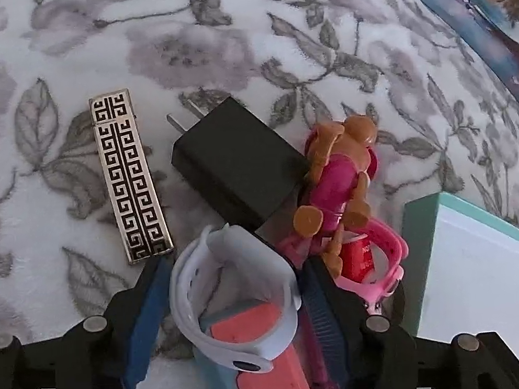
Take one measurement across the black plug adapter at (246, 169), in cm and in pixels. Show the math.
Actual size ≈ 5.1 cm
Edges: (198, 121), (281, 205)
Size in pixels = √((281 − 198)² + (205 − 121)²) = 118 px
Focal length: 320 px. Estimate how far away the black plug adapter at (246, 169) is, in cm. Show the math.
Depth = focal length × actual size ÷ size in pixels = 320 × 5.1 ÷ 118 = 13.8 cm
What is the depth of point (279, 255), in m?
0.120
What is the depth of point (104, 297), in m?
0.132
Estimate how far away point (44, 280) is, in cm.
12.5
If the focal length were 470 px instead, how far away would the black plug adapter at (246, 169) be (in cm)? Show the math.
Depth = focal length × actual size ÷ size in pixels = 470 × 5.1 ÷ 118 = 20.3 cm
